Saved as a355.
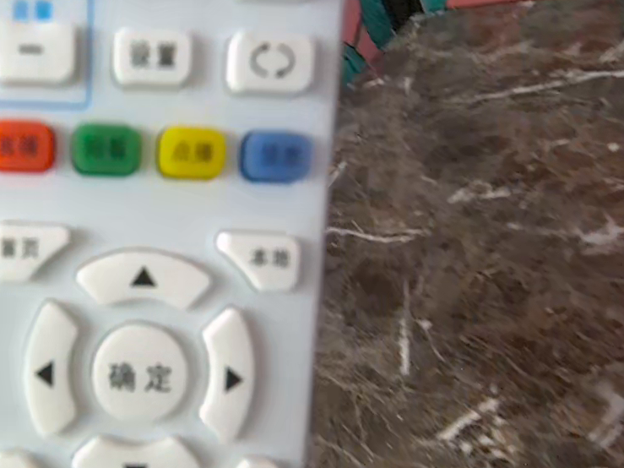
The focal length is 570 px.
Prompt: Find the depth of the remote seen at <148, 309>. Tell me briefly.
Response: That's 0.065 m.

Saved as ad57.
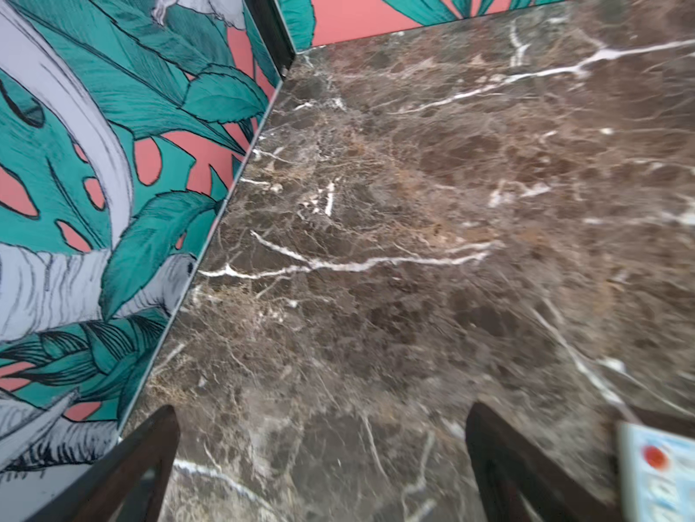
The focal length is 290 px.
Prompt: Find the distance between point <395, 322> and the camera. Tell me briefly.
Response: 0.237 m from the camera.

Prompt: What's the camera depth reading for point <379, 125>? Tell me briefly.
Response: 0.327 m or so.

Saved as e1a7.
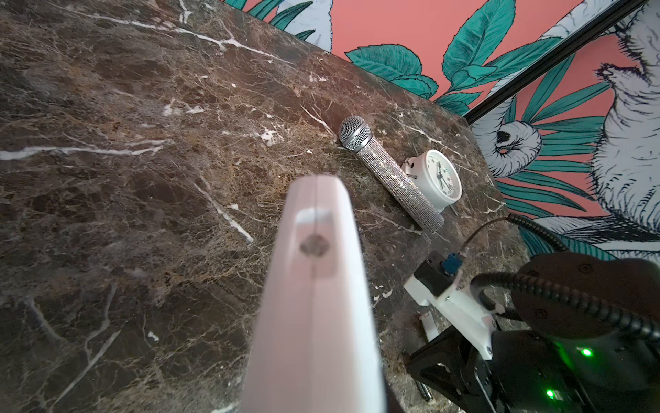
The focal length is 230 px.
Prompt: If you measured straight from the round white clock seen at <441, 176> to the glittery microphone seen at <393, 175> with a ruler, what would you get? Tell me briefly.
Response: ~0.123 m

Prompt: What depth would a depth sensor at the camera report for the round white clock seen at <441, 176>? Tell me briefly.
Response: It's about 0.436 m away.

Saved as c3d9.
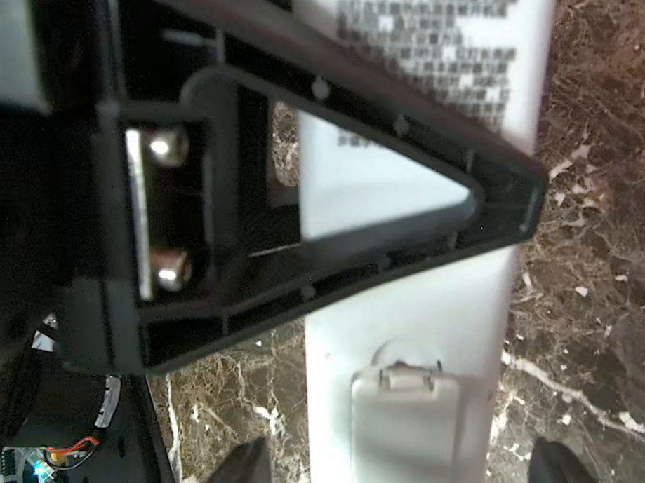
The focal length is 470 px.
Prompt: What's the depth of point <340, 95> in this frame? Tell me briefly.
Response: It's roughly 0.076 m from the lens.

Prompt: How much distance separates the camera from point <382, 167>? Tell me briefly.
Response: About 0.087 m from the camera.

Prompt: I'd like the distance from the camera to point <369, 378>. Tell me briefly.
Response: Point <369, 378> sits about 0.106 m away.

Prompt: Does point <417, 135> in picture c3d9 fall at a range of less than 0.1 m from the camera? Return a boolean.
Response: True

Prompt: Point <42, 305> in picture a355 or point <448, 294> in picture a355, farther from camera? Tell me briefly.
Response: It's point <448, 294> in picture a355.

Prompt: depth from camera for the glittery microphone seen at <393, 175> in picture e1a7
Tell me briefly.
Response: Around 0.379 m.

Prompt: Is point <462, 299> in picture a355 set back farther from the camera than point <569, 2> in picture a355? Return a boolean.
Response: False

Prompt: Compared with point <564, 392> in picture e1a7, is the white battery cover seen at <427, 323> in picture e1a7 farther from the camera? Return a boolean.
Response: True

